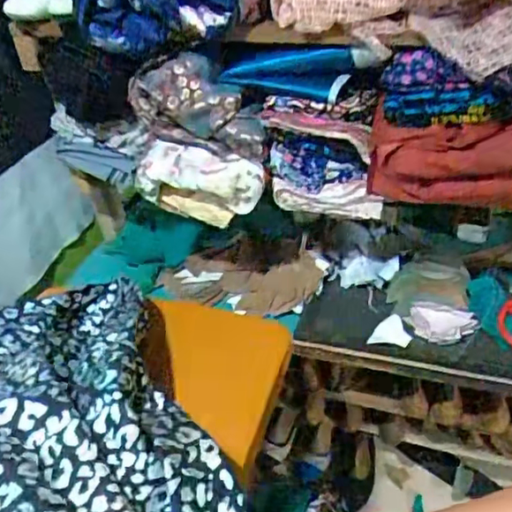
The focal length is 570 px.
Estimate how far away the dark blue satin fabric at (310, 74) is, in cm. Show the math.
Edge pixels: (224, 65), (379, 65)
True span ~ 22.5 cm
Span in the image = 379 - 224 = 155 px
Distance = focal length * true span / span in the image = 570 * 22.5 / 155 = 82.7 cm
